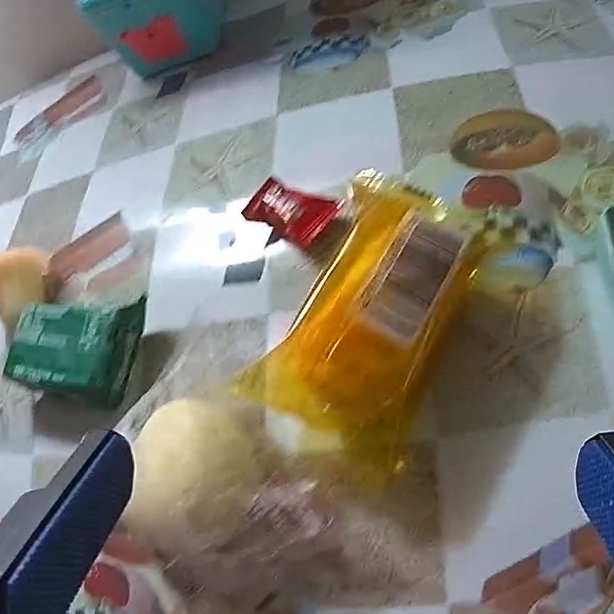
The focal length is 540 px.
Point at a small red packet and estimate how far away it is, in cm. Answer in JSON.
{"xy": [299, 217], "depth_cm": 23.6}
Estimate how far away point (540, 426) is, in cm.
17.9
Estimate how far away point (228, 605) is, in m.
0.16
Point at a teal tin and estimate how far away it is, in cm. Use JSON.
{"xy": [158, 9], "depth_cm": 30.0}
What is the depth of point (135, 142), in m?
0.32
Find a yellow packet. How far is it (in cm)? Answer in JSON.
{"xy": [352, 360], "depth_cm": 17.1}
